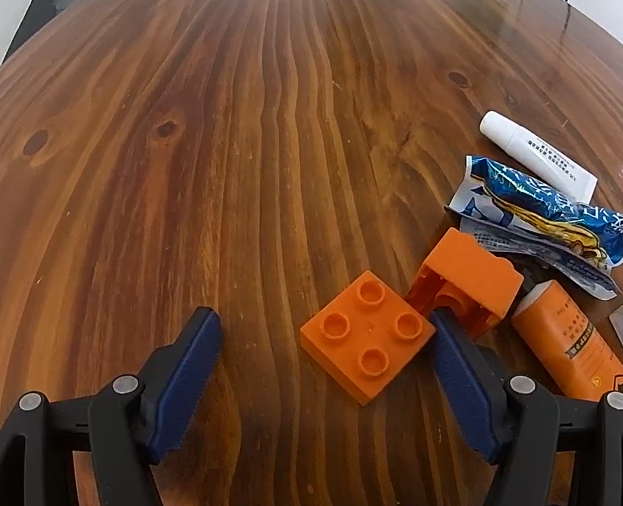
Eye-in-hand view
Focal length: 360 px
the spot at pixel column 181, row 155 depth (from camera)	177 millimetres
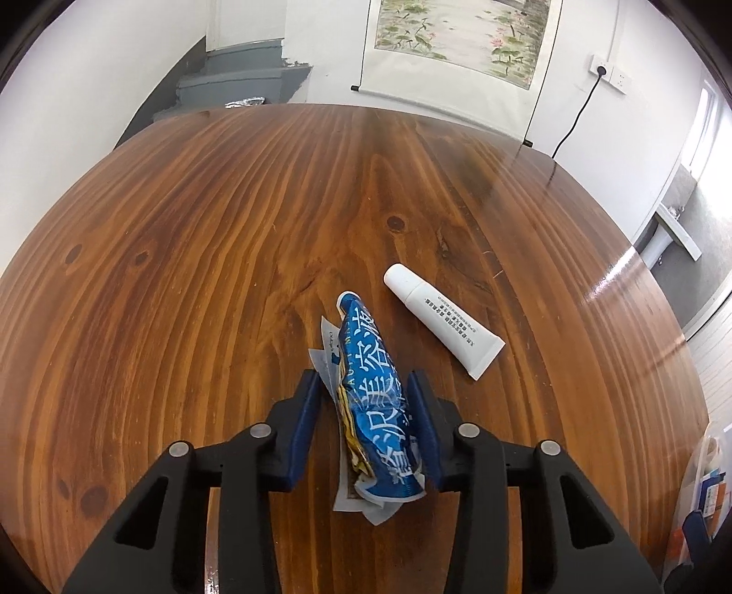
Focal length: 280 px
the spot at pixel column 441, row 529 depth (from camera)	92 millimetres
